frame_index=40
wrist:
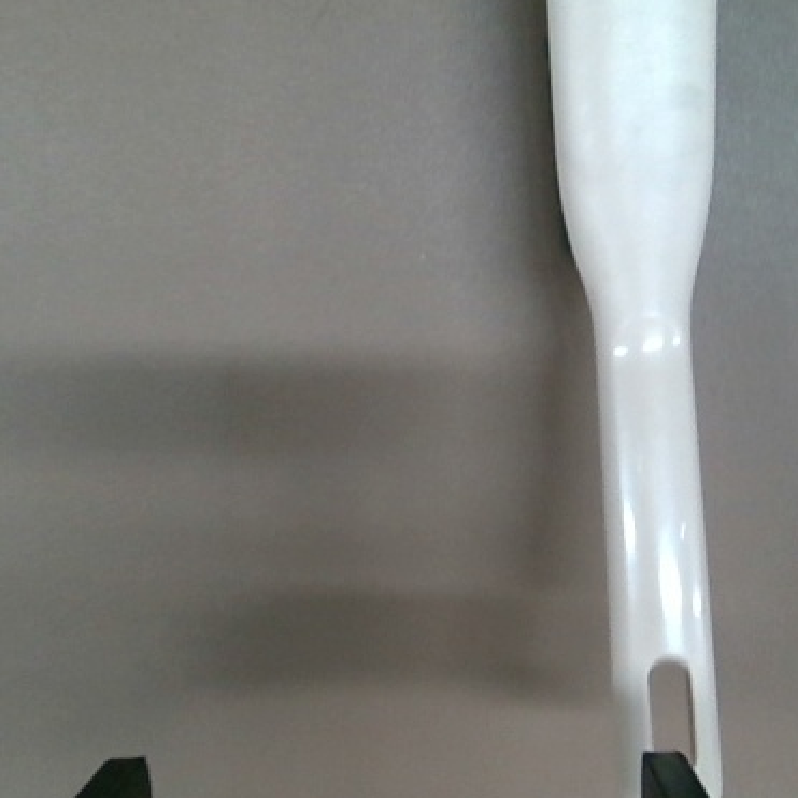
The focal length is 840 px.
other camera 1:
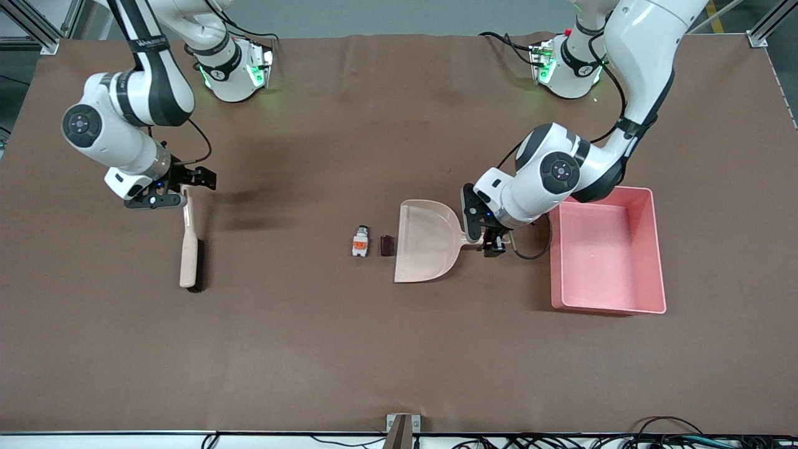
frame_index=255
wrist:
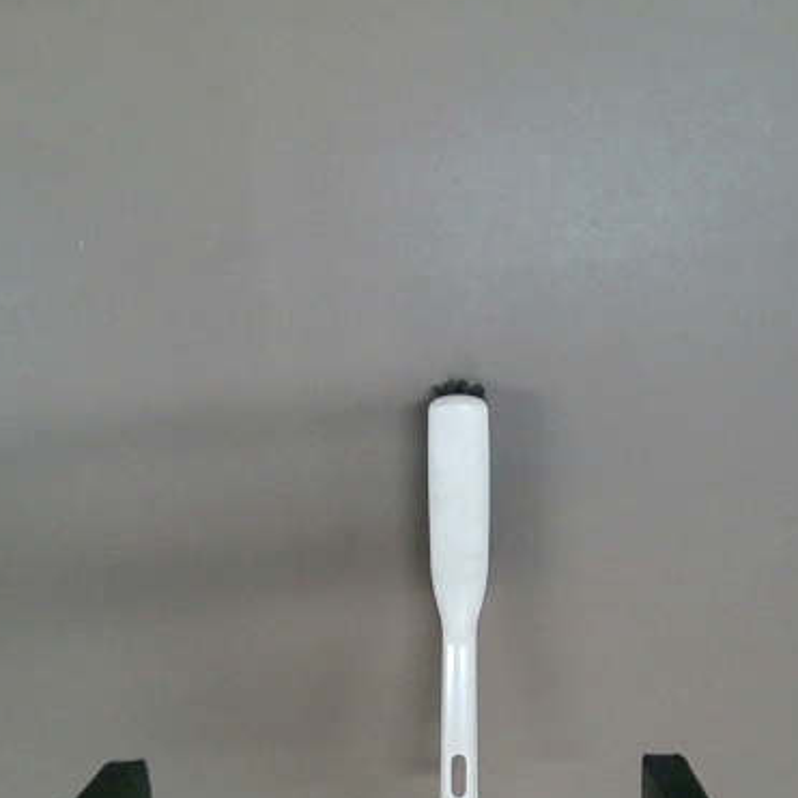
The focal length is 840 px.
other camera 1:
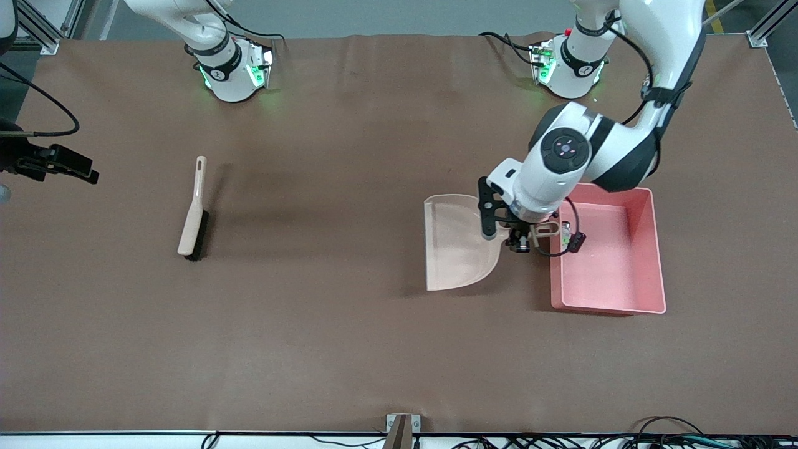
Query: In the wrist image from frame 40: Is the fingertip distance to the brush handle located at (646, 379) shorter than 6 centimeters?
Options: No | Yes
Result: No
